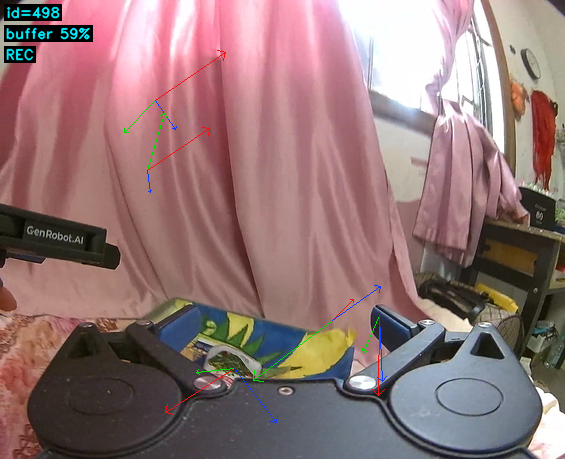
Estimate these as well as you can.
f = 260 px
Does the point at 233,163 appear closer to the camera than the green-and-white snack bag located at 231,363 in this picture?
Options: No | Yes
No
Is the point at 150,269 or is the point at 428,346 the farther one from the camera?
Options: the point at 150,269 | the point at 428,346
the point at 150,269
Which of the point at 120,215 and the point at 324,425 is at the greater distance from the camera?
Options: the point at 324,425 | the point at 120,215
the point at 120,215
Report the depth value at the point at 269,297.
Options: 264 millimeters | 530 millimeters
530 millimeters
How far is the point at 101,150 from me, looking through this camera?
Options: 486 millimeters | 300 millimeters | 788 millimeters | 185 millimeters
486 millimeters
